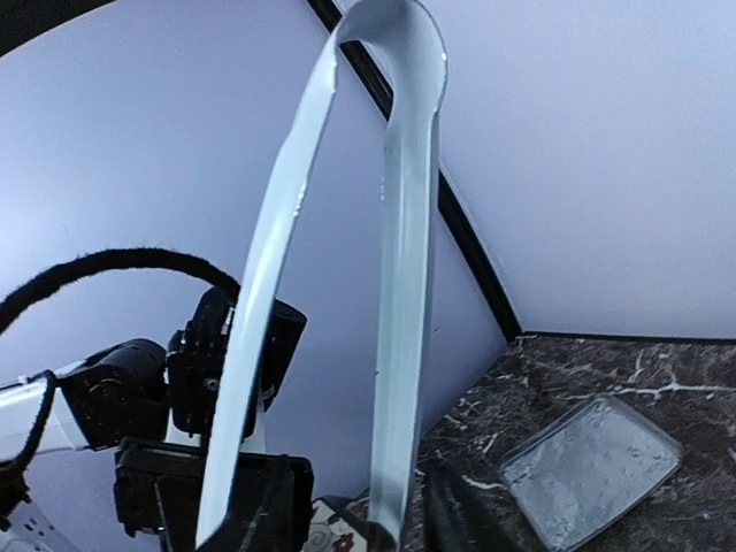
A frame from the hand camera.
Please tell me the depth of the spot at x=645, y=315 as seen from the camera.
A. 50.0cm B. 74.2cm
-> A
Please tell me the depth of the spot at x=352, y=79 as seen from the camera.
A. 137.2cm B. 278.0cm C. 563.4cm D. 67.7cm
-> D
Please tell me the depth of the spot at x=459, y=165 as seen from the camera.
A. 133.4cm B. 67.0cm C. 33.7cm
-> B
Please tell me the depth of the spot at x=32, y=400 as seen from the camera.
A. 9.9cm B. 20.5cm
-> B
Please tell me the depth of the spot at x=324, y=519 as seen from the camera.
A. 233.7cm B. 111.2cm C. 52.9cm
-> C
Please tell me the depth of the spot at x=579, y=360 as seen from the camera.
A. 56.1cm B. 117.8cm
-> A
